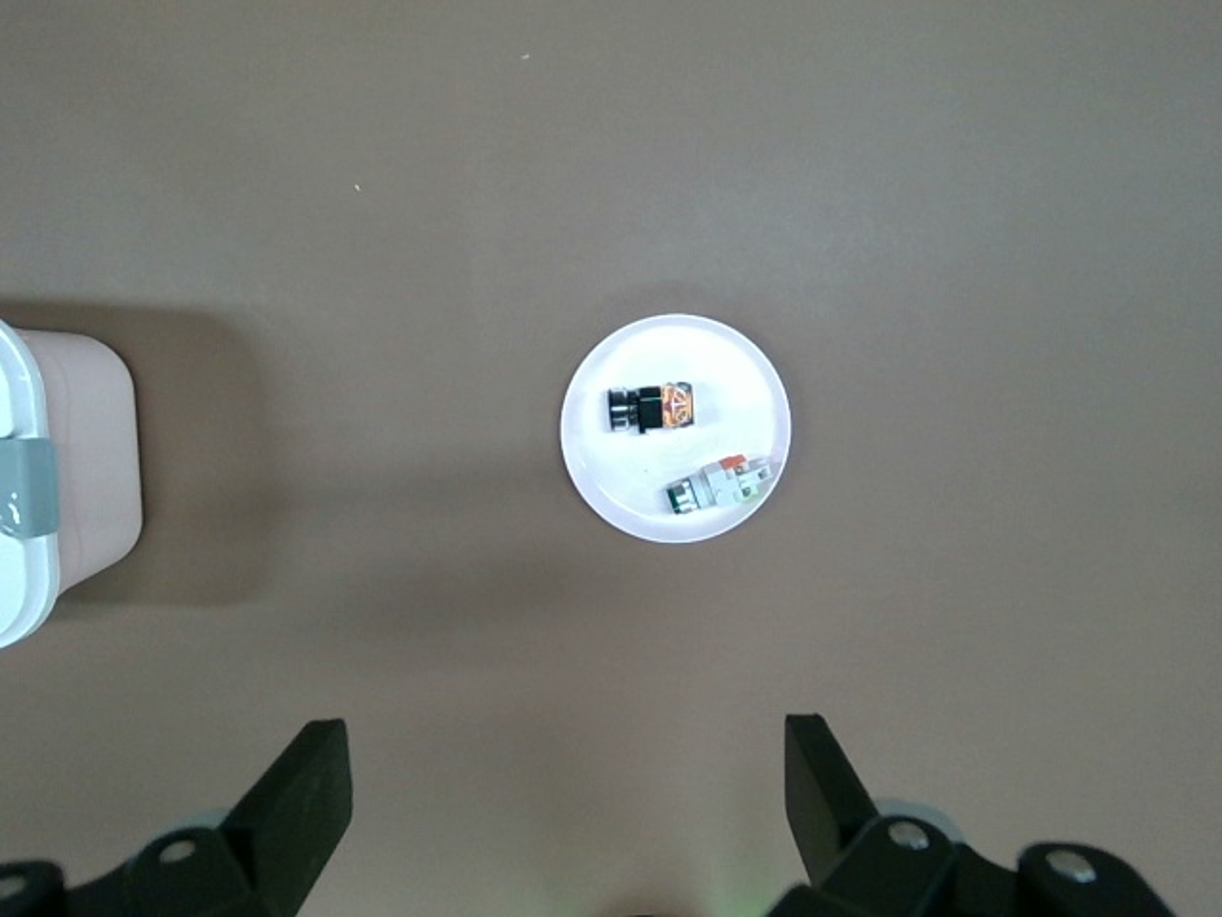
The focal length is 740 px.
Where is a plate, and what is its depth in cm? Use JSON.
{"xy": [625, 469], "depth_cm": 61.4}
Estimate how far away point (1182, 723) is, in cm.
63.9
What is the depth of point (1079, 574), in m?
0.62
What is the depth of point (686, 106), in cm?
57.1
